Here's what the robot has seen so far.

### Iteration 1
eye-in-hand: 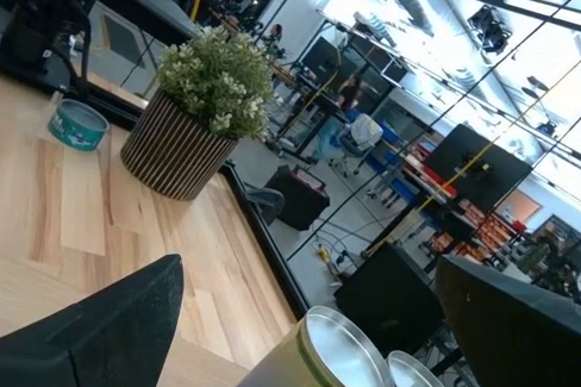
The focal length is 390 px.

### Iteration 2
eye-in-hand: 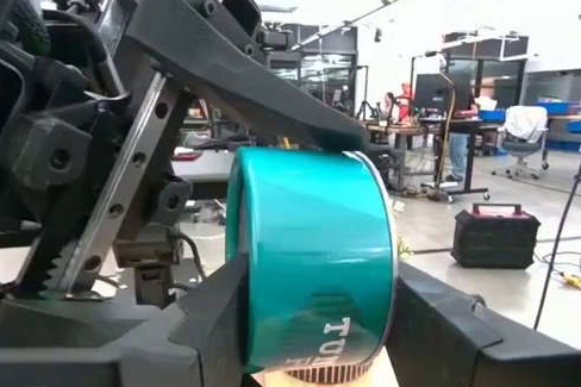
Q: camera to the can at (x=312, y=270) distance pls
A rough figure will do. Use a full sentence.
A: In camera coordinates, the can at (x=312, y=270) has a depth of 9 centimetres.
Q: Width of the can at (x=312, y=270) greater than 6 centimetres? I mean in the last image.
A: Nope
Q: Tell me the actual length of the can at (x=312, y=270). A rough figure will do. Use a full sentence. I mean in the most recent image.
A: From one end to the other, the can at (x=312, y=270) is roughly 5 centimetres.
